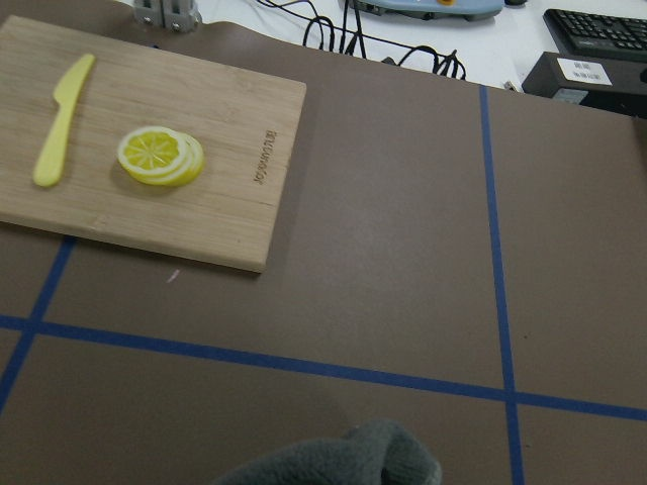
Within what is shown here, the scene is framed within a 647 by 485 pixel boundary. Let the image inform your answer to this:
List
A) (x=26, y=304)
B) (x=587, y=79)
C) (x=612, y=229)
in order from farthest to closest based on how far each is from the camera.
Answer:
(x=587, y=79) > (x=612, y=229) > (x=26, y=304)

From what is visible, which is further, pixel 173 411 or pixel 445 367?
pixel 445 367

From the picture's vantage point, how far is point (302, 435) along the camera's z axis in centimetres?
35.5

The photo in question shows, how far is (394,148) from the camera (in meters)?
0.52

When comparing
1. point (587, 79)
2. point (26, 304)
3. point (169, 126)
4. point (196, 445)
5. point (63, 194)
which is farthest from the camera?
point (587, 79)

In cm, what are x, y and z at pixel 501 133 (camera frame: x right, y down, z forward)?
(21.4, -13.0, 56.6)

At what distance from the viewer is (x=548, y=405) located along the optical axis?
40.1 centimetres

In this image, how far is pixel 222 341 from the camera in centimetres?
38.0

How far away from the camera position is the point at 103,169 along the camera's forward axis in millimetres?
423

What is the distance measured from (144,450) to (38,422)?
76 millimetres

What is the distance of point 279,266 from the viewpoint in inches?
16.67

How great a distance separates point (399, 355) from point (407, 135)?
25.8 centimetres

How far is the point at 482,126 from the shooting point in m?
0.57

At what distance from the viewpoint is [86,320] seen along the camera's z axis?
369 mm

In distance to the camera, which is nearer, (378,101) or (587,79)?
(378,101)

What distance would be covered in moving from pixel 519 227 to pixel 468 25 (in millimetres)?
517

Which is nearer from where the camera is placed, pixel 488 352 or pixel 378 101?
pixel 488 352

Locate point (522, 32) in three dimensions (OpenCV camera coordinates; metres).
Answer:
(0.366, -0.387, 0.866)

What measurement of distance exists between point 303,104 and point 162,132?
0.556 feet

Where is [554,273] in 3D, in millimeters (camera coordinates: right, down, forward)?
(233, 33, 474)

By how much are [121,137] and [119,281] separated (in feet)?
0.47

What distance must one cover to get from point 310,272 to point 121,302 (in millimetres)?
161

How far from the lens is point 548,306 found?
45.3 cm
